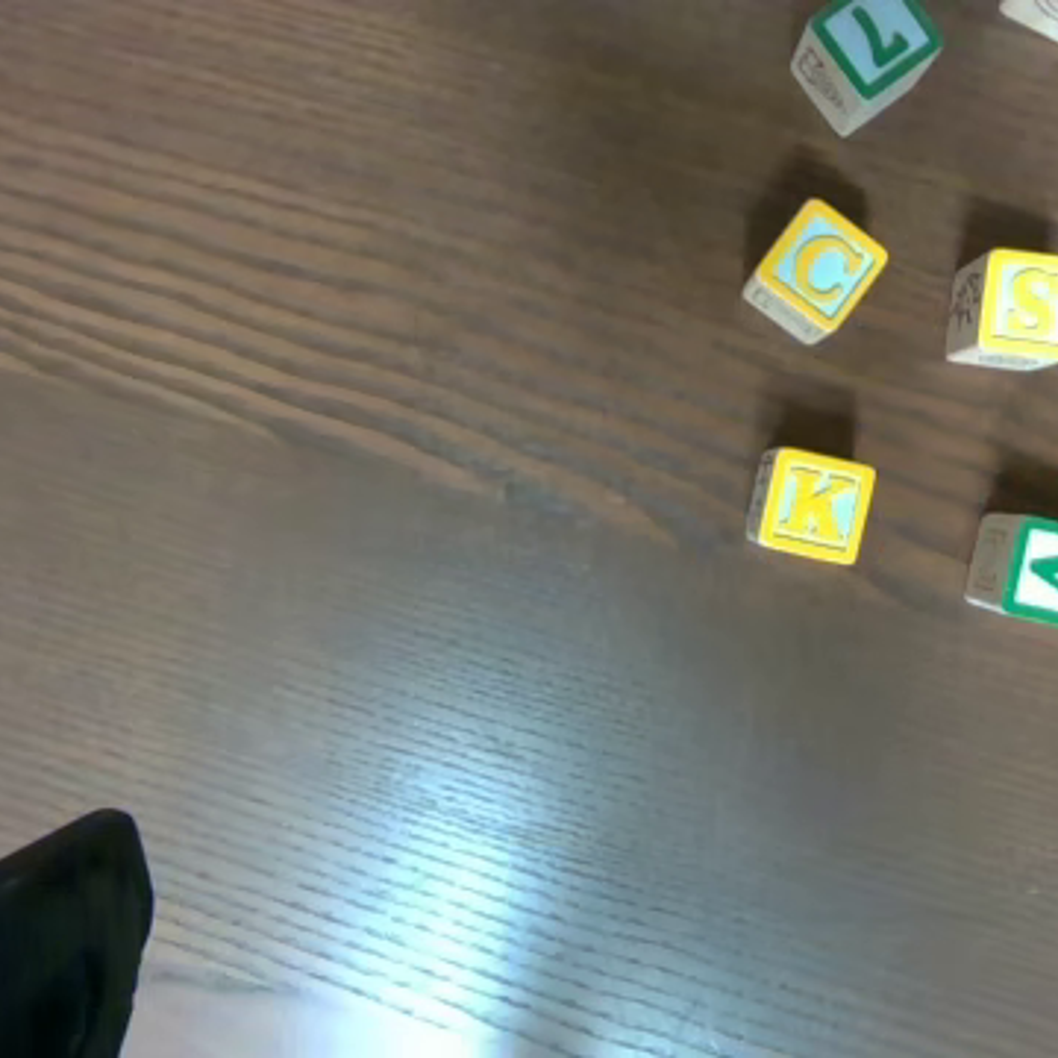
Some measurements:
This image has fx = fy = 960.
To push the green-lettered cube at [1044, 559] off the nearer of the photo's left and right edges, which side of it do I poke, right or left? left
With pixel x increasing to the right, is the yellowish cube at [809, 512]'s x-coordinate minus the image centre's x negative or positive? positive
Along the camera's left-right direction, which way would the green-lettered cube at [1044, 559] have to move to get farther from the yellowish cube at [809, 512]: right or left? right
